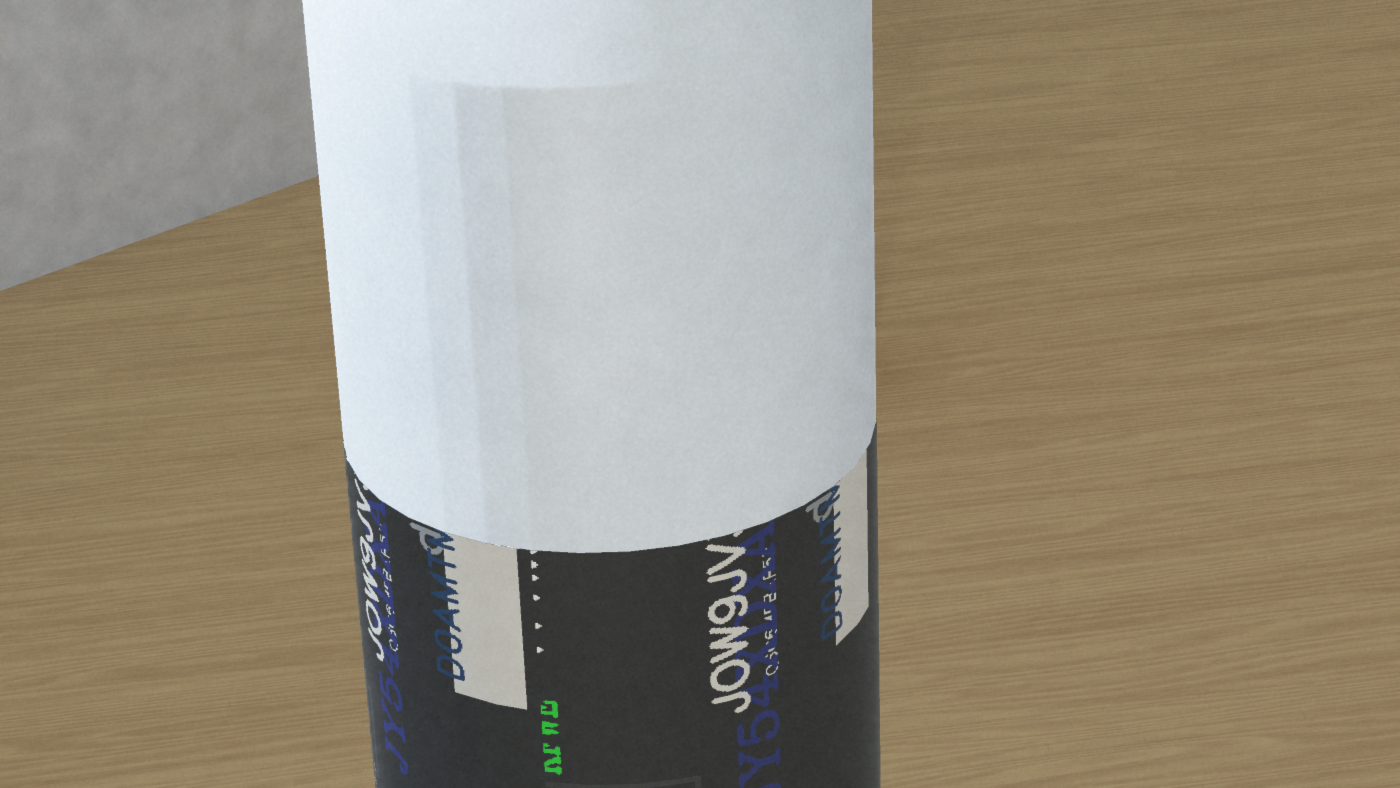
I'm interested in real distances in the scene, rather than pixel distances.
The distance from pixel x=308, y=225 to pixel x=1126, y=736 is 1.53 metres.
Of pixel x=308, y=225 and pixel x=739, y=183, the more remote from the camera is pixel x=308, y=225.
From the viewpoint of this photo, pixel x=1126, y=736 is 3.29 metres away.
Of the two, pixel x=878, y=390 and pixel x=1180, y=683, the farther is pixel x=878, y=390.
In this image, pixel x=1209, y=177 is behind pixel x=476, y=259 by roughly 3.92 metres.
